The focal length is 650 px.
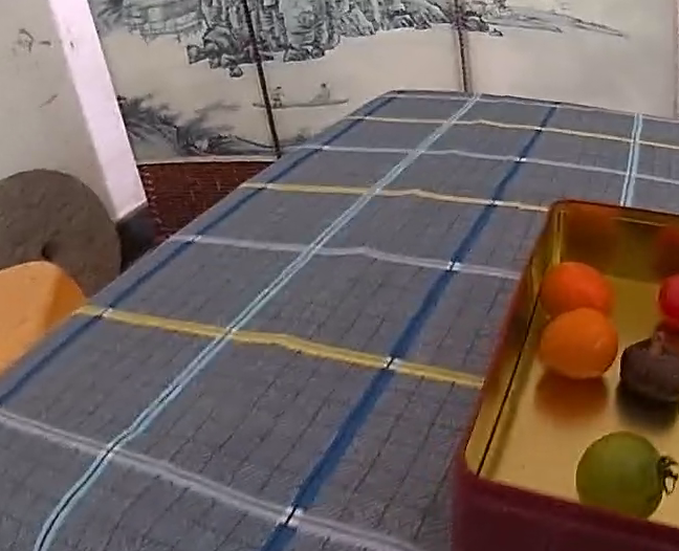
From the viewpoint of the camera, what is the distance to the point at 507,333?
27.0 centimetres

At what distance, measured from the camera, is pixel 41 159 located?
1.652m

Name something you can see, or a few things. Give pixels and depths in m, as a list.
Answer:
- blue plaid tablecloth [250, 431]: 0.301 m

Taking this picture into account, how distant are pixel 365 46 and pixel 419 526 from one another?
128.8 centimetres

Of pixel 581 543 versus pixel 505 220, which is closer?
pixel 581 543

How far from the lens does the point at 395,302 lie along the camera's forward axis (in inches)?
15.31

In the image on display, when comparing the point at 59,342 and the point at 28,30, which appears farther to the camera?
the point at 28,30

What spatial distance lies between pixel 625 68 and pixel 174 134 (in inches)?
46.50

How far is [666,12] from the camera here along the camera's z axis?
908 millimetres

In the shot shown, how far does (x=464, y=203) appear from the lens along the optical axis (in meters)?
0.505

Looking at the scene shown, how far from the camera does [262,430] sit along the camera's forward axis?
300 millimetres

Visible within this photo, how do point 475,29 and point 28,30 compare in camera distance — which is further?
point 28,30

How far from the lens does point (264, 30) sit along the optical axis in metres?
1.451

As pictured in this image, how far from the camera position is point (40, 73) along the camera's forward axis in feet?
5.285

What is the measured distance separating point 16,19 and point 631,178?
5.260 ft

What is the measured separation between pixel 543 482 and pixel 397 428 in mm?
73

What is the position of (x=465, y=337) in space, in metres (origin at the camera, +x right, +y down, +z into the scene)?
(0.070, 0.033, 0.349)

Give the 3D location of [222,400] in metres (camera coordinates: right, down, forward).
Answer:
(-0.060, 0.064, 0.323)
